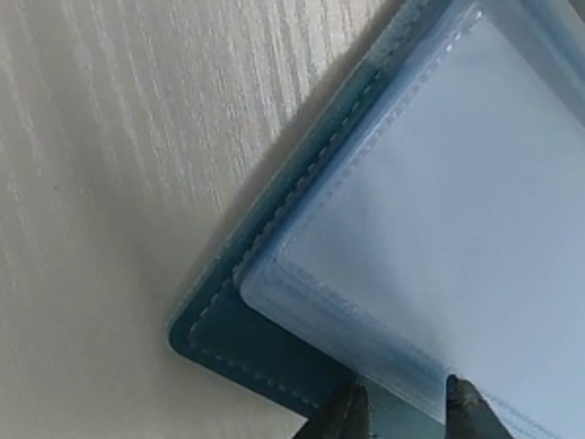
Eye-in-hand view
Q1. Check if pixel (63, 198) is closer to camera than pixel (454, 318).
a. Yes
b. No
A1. a. Yes

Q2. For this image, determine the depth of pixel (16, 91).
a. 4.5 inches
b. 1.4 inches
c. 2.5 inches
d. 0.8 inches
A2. a. 4.5 inches

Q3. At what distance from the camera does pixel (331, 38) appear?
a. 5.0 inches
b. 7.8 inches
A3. a. 5.0 inches

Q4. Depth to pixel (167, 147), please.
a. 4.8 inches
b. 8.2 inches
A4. a. 4.8 inches

